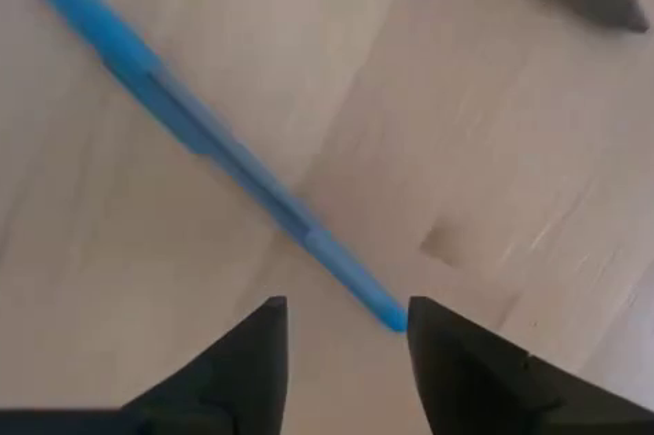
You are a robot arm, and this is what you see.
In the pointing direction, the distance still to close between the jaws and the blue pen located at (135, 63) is 23 mm.
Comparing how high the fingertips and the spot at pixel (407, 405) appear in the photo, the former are higher.
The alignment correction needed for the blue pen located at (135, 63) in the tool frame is 51 mm left and 59 mm up.
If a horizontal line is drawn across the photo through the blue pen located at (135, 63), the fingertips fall below it.
